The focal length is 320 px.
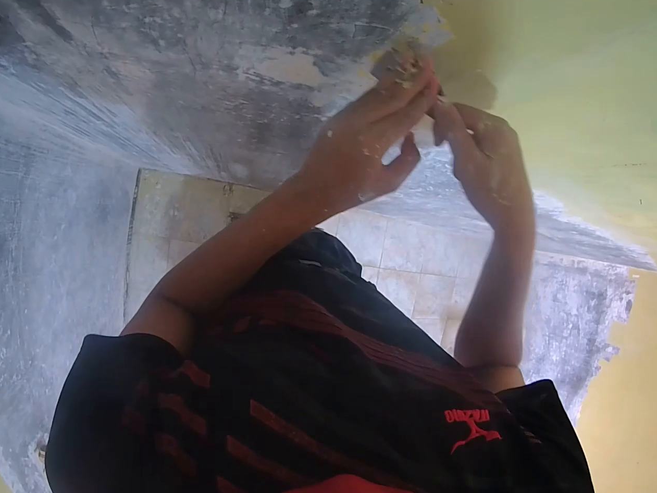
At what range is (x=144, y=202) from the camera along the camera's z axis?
6.205ft

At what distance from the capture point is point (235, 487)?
0.443ft

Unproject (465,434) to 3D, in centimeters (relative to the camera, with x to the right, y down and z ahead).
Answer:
(9.3, 13.0, 17.9)

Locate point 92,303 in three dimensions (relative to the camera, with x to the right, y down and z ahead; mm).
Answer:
(-1258, 307, 1352)

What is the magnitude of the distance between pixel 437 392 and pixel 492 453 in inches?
2.60

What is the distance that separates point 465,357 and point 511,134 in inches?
11.53

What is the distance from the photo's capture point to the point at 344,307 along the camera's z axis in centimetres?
32.8

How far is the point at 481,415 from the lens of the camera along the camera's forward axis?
0.638 feet

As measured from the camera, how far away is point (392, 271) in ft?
8.318

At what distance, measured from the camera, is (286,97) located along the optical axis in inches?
16.70

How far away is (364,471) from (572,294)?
254.9cm

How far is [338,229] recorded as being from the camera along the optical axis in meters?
2.303

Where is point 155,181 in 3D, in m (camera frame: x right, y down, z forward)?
(-1.157, -0.430, 1.887)

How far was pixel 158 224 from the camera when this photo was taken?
6.445 ft

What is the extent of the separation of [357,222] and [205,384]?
2130 millimetres

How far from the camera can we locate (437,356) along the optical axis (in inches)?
10.53
